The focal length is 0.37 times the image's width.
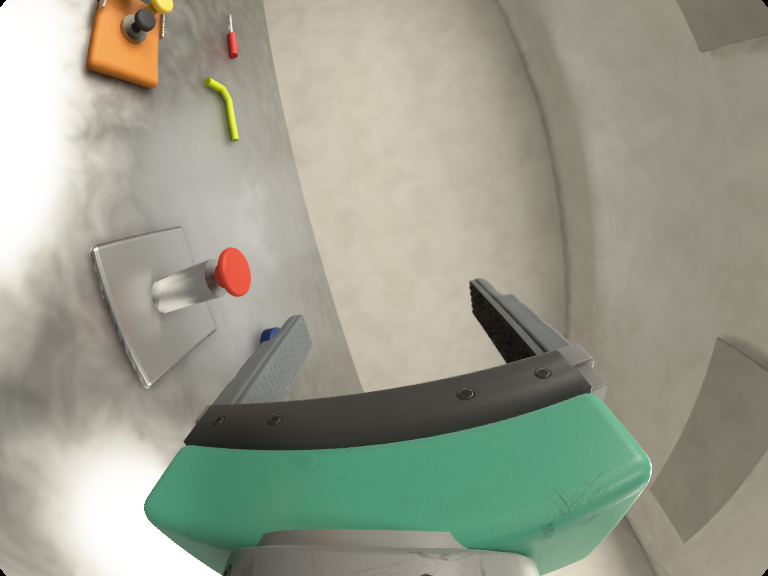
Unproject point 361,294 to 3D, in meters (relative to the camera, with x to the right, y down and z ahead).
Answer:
(-0.271, 0.078, 3.449)

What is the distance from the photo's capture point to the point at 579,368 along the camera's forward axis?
0.07m

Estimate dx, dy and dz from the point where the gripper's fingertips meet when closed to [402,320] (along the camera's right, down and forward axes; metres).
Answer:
(0.227, 0.386, 3.349)

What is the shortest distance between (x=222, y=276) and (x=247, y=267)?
38mm

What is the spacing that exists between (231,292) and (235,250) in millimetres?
38

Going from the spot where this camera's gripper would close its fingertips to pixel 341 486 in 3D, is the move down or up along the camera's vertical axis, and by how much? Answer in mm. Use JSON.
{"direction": "down", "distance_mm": 20}

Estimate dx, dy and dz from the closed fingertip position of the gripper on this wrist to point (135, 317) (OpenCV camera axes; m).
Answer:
(-0.231, 0.010, 0.008)

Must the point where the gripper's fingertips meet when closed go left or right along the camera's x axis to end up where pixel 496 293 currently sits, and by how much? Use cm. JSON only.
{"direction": "right", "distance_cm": 5.8}

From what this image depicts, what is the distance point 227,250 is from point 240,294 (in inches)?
1.54

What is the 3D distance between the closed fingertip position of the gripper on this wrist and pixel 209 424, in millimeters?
131

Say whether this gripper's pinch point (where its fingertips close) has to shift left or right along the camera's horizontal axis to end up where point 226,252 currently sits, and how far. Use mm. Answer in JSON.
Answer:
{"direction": "left", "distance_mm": 133}

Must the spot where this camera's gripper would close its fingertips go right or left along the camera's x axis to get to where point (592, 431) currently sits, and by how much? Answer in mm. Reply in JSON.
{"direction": "right", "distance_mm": 38}

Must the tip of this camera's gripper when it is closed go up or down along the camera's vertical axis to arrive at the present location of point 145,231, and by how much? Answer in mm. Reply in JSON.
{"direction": "up", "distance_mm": 78}

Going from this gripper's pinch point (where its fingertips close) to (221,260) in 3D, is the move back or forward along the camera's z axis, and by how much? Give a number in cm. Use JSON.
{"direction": "forward", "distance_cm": 2.2}

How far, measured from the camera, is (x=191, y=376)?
0.861ft

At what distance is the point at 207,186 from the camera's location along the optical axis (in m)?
0.36

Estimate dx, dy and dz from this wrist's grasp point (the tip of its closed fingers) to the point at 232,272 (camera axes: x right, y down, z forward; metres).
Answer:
(-0.128, -0.030, 0.030)

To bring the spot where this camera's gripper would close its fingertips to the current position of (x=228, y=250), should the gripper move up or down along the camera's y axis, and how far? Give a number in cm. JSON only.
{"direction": "up", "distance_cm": 4.9}

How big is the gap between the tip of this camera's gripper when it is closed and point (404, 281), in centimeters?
321.2

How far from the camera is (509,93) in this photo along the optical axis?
2.66 meters
